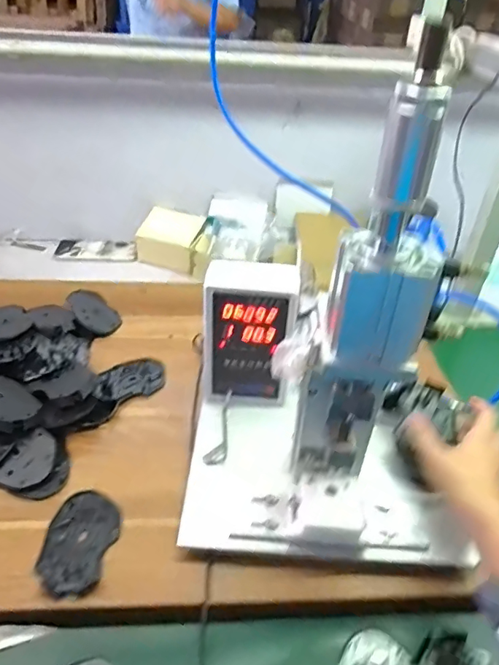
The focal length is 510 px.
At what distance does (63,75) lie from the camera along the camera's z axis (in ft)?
3.872

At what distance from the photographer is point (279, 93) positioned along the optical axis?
0.978 metres

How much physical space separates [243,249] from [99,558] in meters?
0.638

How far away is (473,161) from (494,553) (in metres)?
0.657

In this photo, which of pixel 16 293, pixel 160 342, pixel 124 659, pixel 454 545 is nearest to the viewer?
pixel 124 659

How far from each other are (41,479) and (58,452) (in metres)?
0.038

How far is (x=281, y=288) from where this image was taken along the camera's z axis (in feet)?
1.908

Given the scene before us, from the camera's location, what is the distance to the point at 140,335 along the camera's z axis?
0.824 meters

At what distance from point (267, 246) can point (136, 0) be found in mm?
1632

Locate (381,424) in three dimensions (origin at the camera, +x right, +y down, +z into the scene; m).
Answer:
(0.167, 0.117, 0.645)

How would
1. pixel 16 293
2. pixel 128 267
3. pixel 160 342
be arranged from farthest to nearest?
pixel 128 267 > pixel 16 293 > pixel 160 342

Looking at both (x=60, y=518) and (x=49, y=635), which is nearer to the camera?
(x=49, y=635)

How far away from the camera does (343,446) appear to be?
0.475m

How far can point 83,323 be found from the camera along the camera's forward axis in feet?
2.665

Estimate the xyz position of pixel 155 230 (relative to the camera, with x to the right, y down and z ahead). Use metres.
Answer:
(-0.203, -0.219, 1.093)

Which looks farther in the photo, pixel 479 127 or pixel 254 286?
pixel 479 127

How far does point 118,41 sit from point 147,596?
0.928 m

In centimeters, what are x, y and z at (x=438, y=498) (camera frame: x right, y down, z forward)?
(20.5, 18.0, 55.1)

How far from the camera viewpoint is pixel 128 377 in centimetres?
72.7

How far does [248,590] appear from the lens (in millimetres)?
499

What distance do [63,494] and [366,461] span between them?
0.348 meters

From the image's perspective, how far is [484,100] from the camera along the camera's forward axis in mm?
792

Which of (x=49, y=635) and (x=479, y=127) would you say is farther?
(x=479, y=127)
